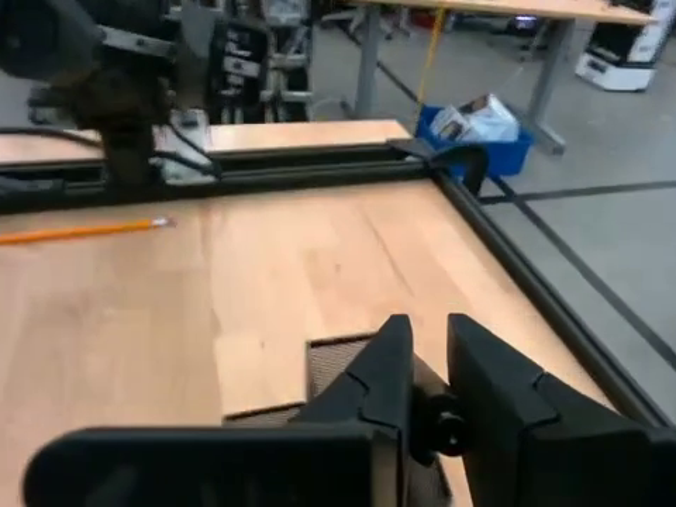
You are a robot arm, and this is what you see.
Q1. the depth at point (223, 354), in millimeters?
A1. 374 mm

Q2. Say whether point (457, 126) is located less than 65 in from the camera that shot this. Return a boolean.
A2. False

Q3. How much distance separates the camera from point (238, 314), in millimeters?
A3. 407 mm

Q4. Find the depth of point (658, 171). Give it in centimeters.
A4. 249.5 cm

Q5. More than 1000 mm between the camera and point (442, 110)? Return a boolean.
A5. True

